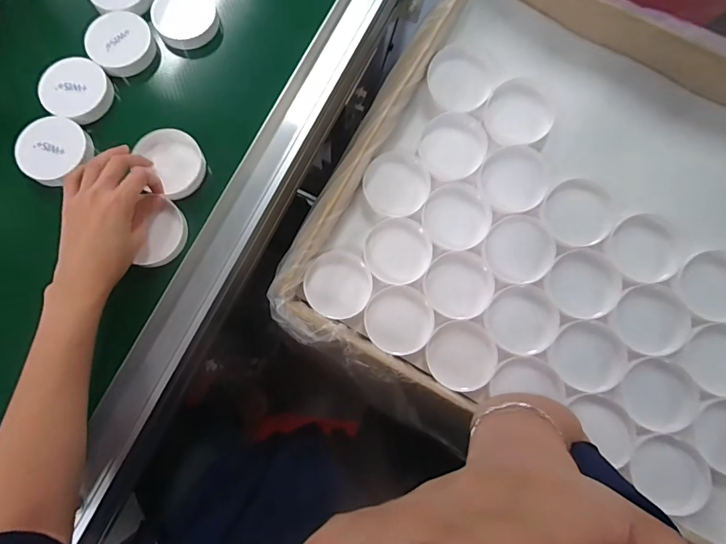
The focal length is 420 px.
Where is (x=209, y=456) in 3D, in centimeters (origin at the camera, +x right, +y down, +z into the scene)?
(-20.6, 24.7, 54.4)

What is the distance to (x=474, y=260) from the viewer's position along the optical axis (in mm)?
490

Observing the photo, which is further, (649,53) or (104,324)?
(649,53)

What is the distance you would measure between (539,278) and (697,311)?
168 millimetres

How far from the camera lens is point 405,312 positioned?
19.09 inches

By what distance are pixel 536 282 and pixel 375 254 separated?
0.186m

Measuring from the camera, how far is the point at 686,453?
45.9 centimetres

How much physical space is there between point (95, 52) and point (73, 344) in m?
0.353

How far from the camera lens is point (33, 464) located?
31.3 centimetres

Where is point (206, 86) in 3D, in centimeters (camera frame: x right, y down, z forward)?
(-24.7, -29.2, 64.1)

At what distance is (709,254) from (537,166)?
0.680ft

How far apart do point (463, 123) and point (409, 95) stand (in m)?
0.071

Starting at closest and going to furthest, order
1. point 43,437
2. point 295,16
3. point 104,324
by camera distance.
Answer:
point 43,437 < point 104,324 < point 295,16

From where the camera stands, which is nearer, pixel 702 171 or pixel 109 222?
pixel 109 222

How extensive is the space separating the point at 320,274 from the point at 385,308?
8.5 cm

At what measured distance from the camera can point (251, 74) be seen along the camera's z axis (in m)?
0.654

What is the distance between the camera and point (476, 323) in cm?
48.3

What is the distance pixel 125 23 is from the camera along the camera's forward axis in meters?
0.484

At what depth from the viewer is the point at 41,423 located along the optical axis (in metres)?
0.325

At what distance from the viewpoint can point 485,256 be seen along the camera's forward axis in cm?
49.1

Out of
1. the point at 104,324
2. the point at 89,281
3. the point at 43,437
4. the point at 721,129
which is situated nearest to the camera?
the point at 43,437

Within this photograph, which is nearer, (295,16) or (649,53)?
(649,53)

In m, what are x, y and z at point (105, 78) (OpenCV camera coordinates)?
(-0.304, -0.228, 0.472)
